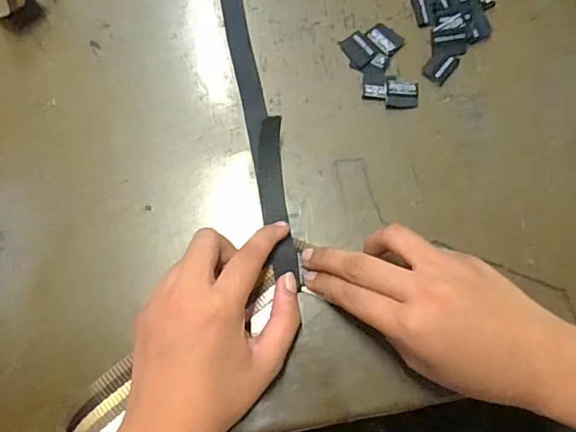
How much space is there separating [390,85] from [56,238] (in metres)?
0.250

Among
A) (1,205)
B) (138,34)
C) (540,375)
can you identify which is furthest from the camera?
(138,34)

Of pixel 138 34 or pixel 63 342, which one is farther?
pixel 138 34

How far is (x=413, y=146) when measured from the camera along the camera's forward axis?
1.117 feet

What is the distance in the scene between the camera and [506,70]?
35.7 cm

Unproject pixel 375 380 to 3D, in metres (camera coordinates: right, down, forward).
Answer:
(0.055, 0.104, 0.296)

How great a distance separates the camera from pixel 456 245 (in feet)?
1.048

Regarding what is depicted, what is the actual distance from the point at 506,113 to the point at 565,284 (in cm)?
12.3

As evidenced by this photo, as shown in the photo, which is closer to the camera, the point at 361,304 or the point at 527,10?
the point at 361,304

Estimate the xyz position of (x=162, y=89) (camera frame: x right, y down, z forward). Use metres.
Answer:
(-0.088, -0.088, 0.344)

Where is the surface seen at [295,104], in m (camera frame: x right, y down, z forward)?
(0.005, -0.077, 0.347)

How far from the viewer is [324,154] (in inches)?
13.25

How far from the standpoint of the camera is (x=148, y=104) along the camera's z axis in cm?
34.0

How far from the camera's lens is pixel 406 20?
1.208 ft

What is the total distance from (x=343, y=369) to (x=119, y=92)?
243 mm

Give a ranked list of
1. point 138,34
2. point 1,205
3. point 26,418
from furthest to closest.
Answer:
point 138,34, point 1,205, point 26,418

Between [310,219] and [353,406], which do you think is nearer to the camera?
[353,406]

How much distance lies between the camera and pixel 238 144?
13.20 inches

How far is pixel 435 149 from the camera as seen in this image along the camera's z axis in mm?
339

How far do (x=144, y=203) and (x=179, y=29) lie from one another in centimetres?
13.2

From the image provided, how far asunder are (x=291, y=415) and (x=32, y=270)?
0.190 m

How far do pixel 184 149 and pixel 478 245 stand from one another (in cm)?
20.7

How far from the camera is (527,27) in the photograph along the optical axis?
36.8cm
